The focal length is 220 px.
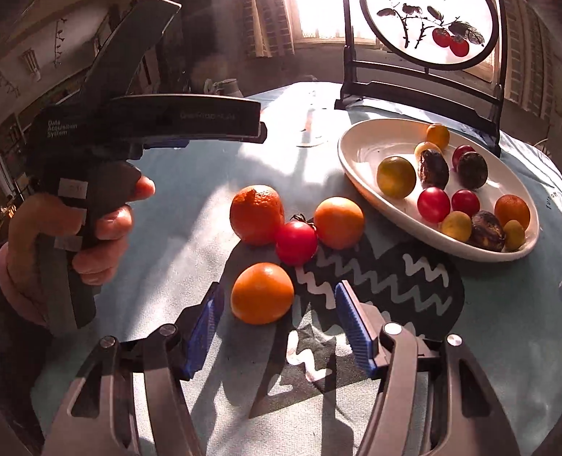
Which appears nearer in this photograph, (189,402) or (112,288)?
(189,402)

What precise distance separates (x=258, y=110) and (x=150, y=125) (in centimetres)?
5.5

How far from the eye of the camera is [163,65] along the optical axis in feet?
4.129

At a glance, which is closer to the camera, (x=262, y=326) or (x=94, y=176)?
(x=94, y=176)

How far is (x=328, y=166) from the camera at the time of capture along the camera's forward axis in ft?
0.818

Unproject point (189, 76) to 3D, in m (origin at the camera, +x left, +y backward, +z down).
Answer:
(0.651, -1.223, -1.074)

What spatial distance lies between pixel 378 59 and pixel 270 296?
1.144 meters

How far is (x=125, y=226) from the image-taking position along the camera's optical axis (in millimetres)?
114

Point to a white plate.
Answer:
[360, 176]

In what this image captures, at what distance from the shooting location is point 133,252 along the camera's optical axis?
0.619 feet

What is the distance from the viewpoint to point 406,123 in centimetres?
27.0

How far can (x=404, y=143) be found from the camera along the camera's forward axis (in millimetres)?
266

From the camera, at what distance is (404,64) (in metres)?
0.701

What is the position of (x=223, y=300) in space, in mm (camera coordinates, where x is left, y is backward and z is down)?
(33, -119, 41)

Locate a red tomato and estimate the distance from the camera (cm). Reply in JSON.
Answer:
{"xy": [295, 243], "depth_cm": 15.3}

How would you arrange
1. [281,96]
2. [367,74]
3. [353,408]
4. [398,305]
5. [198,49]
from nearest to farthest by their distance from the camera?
[353,408]
[398,305]
[281,96]
[367,74]
[198,49]

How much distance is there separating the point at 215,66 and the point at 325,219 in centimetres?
164.9

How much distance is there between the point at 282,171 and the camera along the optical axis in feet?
0.825

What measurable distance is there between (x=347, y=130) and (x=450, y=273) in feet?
0.630
